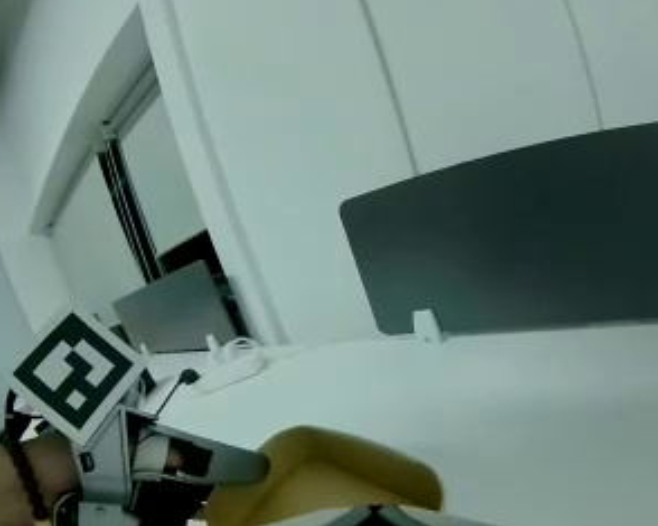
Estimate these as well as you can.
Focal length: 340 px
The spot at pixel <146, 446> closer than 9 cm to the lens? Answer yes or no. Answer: no
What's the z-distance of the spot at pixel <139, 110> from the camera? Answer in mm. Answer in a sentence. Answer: The z-distance from the camera to the spot at pixel <139, 110> is 1284 mm.
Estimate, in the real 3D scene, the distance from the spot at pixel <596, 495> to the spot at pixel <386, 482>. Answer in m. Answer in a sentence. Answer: The vector from the spot at pixel <596, 495> to the spot at pixel <386, 482> has a length of 0.164 m.
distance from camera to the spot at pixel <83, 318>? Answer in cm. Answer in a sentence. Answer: The spot at pixel <83, 318> is at a depth of 18.4 cm.
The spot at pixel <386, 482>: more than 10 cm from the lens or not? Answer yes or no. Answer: yes
